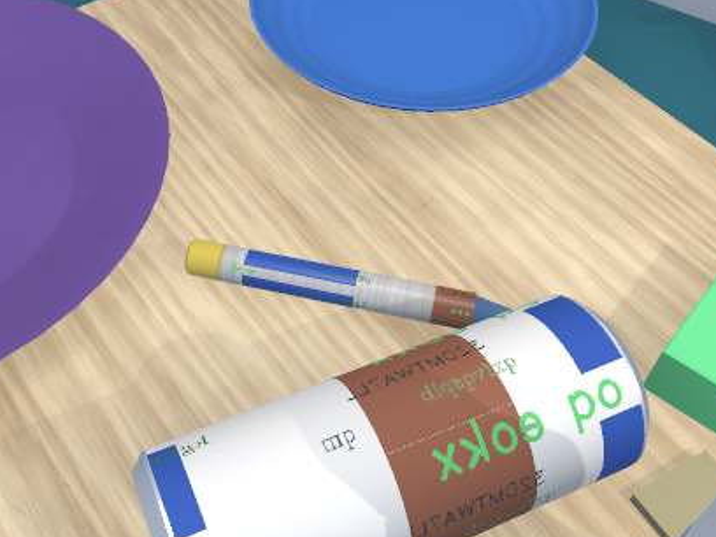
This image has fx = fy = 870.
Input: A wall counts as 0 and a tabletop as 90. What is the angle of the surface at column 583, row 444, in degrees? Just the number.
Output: 35
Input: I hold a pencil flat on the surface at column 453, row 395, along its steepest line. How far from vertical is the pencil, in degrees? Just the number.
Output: 88
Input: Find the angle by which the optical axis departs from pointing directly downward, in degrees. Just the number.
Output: 37
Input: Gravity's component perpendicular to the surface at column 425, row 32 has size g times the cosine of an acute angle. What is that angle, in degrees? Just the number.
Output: 0
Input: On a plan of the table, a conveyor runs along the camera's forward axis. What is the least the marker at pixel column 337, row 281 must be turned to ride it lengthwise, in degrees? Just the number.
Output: 81
